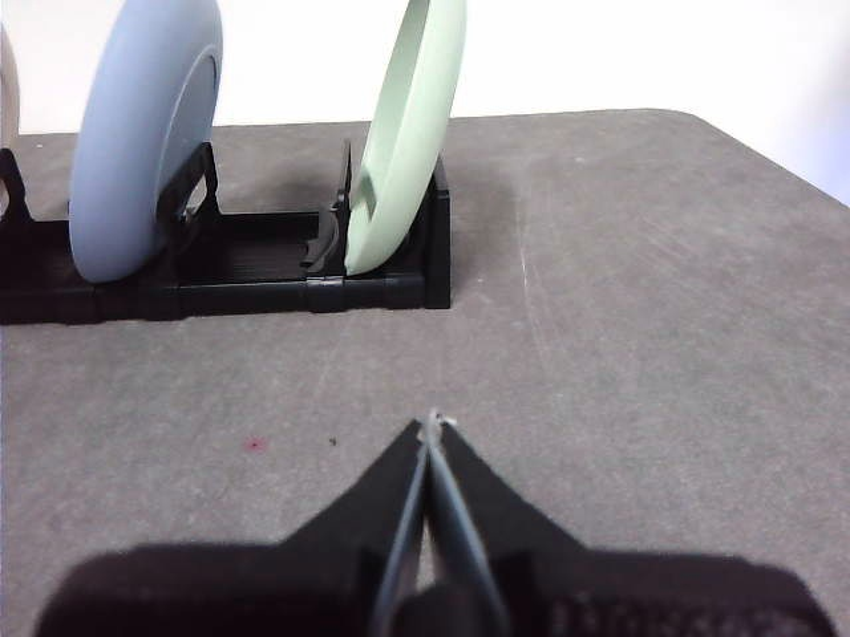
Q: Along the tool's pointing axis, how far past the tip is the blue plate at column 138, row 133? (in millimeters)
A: 193 millimeters
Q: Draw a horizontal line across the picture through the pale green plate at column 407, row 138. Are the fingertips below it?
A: yes
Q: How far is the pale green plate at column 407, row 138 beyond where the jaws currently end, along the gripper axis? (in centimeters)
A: 18.8 centimeters
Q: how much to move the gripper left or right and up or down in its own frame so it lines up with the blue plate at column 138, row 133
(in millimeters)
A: 145 millimeters to the left, 50 millimeters up
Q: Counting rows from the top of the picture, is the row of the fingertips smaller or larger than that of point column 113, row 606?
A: smaller
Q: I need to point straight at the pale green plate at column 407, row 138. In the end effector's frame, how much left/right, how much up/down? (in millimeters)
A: 13 millimeters to the left, 48 millimeters up
